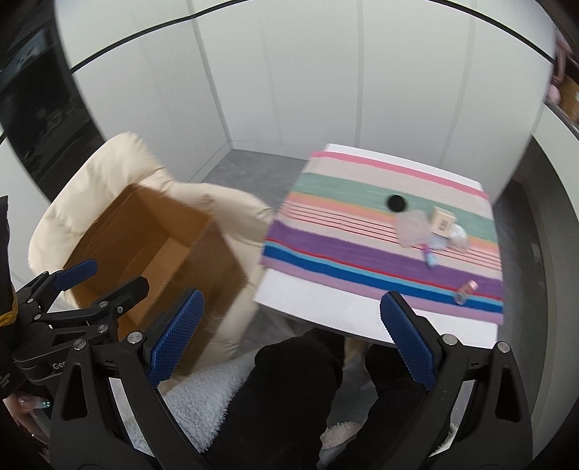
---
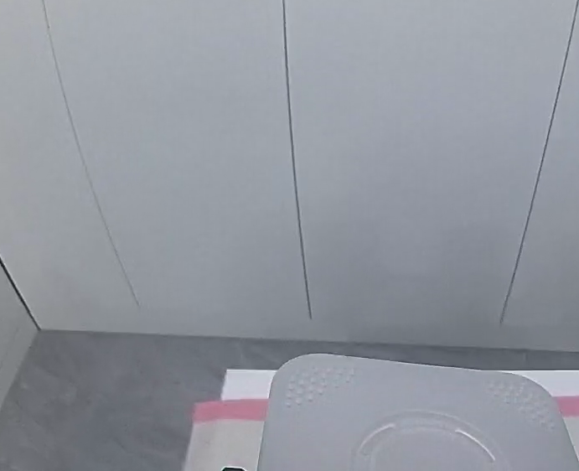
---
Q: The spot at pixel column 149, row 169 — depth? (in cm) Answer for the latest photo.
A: About 106.2 cm.
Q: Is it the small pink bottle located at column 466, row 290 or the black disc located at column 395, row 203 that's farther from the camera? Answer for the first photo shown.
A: That's the black disc.
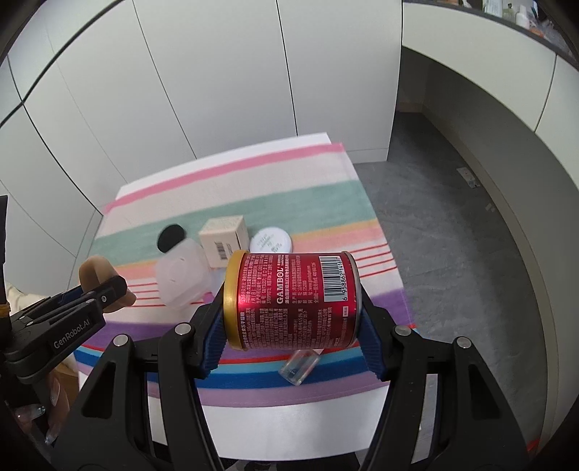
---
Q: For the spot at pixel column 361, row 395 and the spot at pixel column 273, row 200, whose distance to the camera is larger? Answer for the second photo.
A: Looks like the spot at pixel column 273, row 200.
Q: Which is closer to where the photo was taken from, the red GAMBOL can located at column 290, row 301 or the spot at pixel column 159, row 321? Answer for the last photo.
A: The red GAMBOL can located at column 290, row 301 is closer to the camera.
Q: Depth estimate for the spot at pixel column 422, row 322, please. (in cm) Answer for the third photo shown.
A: It's 59.8 cm away.
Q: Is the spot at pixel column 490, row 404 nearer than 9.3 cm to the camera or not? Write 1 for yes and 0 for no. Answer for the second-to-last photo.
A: 0
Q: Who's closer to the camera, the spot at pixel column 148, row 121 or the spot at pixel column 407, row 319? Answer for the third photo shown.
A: The spot at pixel column 407, row 319 is the nearer one.
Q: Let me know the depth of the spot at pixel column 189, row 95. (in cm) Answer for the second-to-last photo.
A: Roughly 94.3 cm from the viewpoint.
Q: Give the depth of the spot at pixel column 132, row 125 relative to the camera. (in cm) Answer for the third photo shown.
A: Roughly 71.5 cm from the viewpoint.
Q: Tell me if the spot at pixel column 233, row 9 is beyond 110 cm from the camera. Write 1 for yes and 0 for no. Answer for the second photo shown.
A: 0
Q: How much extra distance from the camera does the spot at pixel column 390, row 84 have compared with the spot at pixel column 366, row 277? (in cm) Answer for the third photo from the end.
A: About 32.4 cm.
